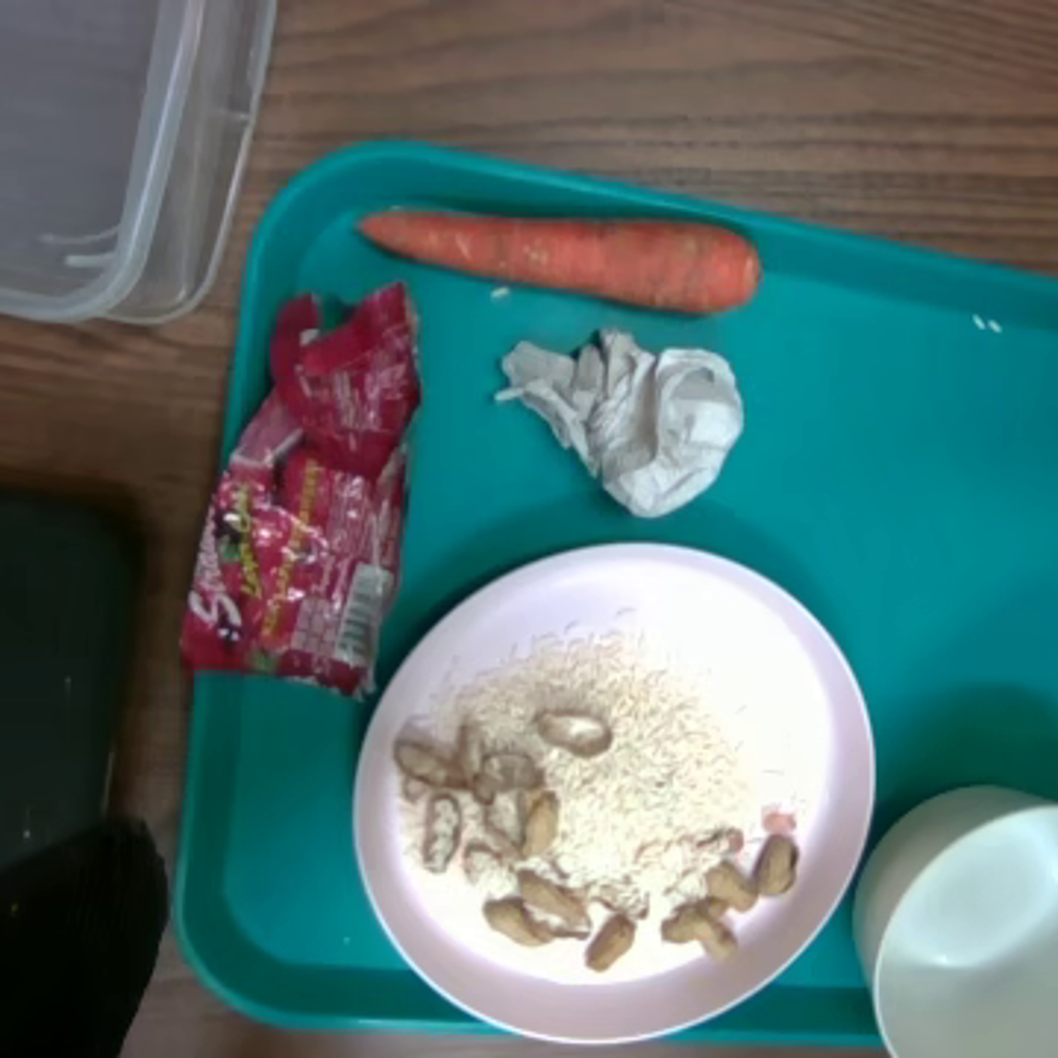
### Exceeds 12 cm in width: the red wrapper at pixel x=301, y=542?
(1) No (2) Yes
1

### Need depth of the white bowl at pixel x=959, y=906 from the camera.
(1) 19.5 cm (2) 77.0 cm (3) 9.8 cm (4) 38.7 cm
4

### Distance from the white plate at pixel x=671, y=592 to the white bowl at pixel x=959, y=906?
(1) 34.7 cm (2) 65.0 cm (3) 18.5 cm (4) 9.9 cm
3

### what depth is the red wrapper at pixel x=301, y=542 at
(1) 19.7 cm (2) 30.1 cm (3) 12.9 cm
2

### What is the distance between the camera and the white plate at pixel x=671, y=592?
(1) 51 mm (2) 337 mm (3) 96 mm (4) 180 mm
2

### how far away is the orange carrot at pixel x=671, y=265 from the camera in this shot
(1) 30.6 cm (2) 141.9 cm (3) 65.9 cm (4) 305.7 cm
1

